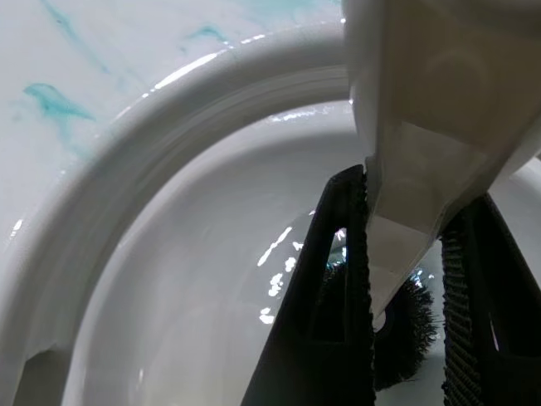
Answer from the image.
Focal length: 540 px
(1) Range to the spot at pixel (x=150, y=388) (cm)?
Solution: 29.9 centimeters
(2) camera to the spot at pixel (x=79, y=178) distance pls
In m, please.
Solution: 0.217 meters
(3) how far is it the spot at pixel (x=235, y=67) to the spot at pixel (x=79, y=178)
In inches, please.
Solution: 2.9 inches
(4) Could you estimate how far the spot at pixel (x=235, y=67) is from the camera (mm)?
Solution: 222 millimeters
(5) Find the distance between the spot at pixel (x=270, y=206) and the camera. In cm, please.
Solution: 31.7 centimeters
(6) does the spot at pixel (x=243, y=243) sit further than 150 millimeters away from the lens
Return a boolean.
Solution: true
